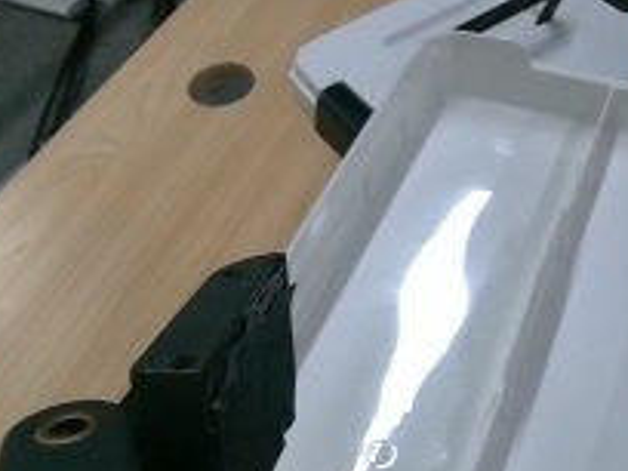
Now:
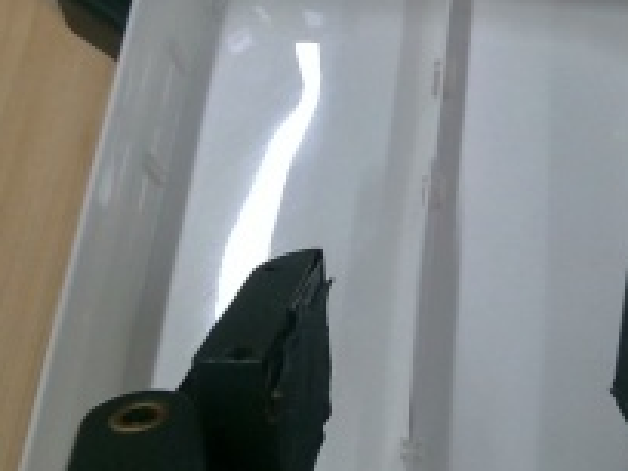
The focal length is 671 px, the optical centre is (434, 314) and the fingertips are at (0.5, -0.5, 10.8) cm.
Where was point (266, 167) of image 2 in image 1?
[443, 220]
